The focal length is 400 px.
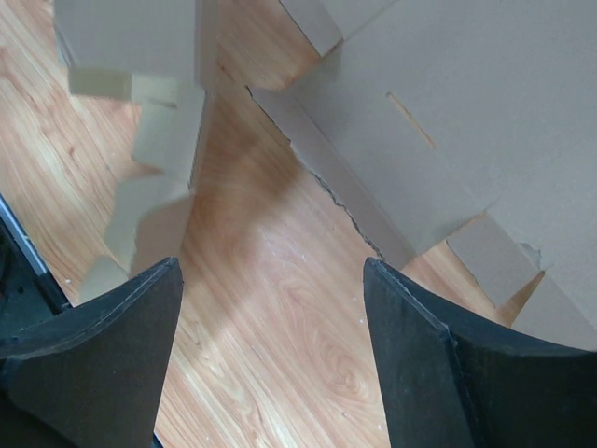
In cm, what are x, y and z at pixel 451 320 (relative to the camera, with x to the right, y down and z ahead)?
(3.3, 2.1, 8.9)

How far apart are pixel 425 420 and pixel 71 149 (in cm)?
39.6

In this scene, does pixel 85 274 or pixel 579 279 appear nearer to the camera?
pixel 579 279

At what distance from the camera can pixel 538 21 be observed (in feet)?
1.05

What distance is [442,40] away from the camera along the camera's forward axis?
1.081 feet

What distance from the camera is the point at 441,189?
320 millimetres

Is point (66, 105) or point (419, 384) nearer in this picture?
point (419, 384)

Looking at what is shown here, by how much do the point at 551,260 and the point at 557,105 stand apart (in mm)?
117

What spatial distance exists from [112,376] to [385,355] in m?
0.08

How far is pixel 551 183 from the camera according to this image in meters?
0.31

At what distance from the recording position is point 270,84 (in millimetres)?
350

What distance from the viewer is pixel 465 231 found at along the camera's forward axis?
0.963ft

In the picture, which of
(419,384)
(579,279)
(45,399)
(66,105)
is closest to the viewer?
(45,399)

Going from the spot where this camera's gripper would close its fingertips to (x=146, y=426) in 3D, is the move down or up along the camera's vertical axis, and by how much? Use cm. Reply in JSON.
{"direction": "down", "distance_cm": 3.9}

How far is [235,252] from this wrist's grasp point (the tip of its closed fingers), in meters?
0.20

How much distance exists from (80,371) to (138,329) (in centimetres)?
3.0

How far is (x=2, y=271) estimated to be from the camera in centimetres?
35.5

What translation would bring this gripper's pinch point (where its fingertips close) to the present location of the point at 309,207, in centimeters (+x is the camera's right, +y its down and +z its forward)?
(2.4, -3.1, 18.8)

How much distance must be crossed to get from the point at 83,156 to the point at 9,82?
125 mm

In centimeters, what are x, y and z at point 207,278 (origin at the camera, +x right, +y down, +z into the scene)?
(-7.9, 4.7, 34.3)

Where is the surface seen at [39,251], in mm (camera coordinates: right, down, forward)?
(-252, 27, 371)

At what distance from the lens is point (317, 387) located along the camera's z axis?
1.059 feet

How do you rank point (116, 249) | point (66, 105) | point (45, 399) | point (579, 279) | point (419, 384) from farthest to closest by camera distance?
point (66, 105), point (116, 249), point (579, 279), point (419, 384), point (45, 399)

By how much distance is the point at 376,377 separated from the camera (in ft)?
1.04

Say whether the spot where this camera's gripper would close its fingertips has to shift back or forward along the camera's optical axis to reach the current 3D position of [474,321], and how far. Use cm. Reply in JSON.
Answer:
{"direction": "back", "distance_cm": 5.7}

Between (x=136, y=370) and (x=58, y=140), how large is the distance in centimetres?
36.0
